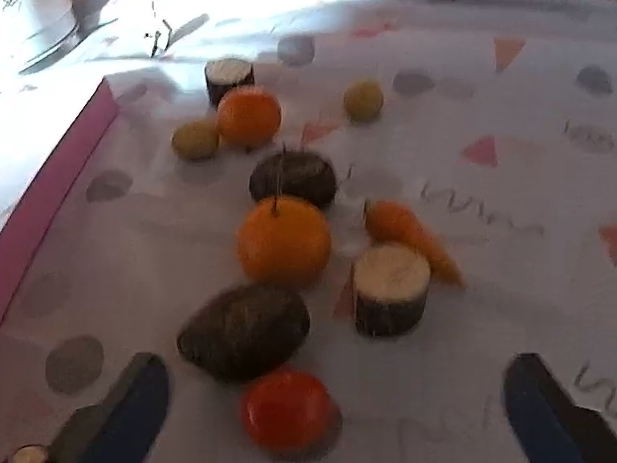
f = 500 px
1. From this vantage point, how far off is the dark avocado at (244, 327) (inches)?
Looks like 6.7 inches.
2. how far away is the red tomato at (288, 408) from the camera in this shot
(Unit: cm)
Depth: 15.3 centimeters.
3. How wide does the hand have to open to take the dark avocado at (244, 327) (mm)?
It's about 47 millimeters across.
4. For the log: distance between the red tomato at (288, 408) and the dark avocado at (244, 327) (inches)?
Looks like 1.3 inches.
